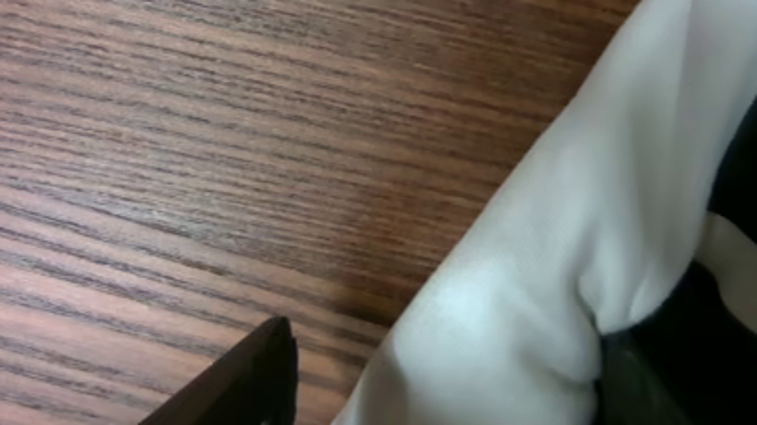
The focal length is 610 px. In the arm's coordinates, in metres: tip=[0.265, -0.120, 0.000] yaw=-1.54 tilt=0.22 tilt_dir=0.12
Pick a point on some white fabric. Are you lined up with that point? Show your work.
White fabric: pixel (565, 265)
Spot straight below the gripper: (447, 349)
Offset right in the picture ≈ 0.017 m
Offset up in the picture ≈ 0.017 m
Picture right, in the arm's axes = (cos(yaw), sin(yaw)) = (cos(-1.54), sin(-1.54)) = (0.031, -1.000)
Picture up, in the arm's axes = (-sin(yaw), cos(yaw)) = (1.000, 0.031)
Move = offset right × picture right + offset up × picture up = 0.017 × (0.031, -1.000) + 0.017 × (1.000, 0.031) = (0.018, -0.016) m
New position = tip + move = (0.265, -0.120) + (0.018, -0.016) = (0.283, -0.136) m
Distance to move = √(0.018² + (-0.016)²) = 0.024 m
Lined up (within 0.02 m)? 0.024 ≥ 0.02, so no
